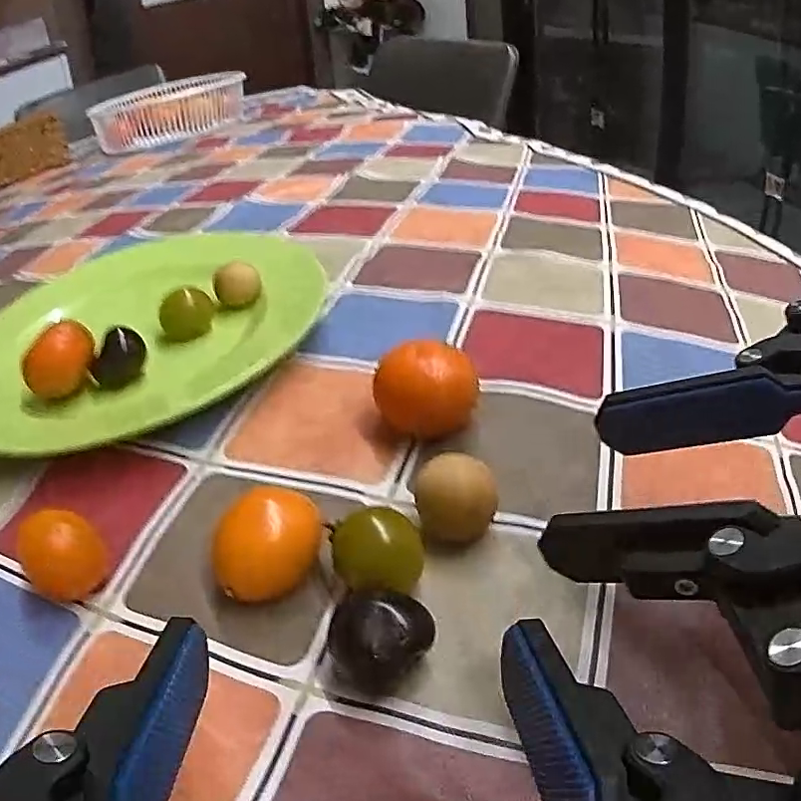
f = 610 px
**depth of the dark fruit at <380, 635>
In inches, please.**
It's about 6.0 in away.

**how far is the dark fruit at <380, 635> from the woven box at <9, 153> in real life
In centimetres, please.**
Roughly 100.0 cm.

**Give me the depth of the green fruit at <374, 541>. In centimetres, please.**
I'd say 17.4 cm.

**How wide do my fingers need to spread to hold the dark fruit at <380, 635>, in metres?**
Somewhere near 0.027 m.

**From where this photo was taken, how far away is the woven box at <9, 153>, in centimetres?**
Maybe 77.1 cm.

